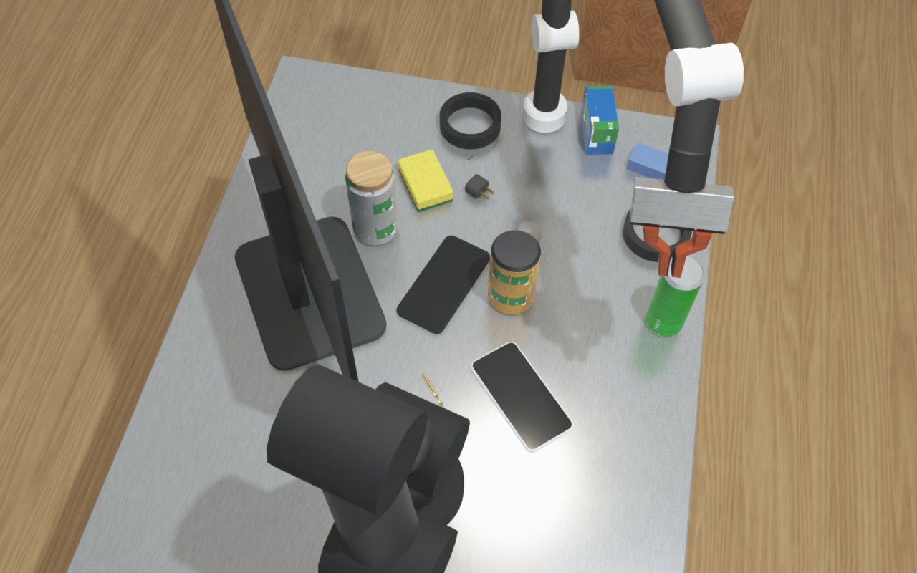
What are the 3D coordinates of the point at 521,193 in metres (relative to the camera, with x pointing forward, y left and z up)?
(1.438, -0.096, 0.142)

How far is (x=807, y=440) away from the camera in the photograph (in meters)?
2.230

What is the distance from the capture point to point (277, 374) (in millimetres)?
1275

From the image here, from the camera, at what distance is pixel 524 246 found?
1.241m

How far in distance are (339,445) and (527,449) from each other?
49.1 centimetres

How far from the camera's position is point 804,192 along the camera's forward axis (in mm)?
2610

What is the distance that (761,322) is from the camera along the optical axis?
7.854ft

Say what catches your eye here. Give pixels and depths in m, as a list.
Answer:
- can (514,271): 1.225 m
- monitor (296,243): 1.203 m

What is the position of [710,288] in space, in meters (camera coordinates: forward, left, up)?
(2.446, -0.654, -0.005)

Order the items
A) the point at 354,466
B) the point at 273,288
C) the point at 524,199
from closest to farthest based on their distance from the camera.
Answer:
the point at 354,466 < the point at 273,288 < the point at 524,199

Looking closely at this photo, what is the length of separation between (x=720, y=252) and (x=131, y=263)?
1.555 meters

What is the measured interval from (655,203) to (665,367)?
40.1 cm

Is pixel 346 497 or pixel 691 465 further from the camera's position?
pixel 691 465

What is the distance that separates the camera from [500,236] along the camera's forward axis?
1.249 metres

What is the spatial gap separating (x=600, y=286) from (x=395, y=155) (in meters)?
0.386

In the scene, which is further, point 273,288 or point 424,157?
point 424,157

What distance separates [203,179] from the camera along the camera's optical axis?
8.580ft

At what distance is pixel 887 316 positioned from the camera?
240.7 cm
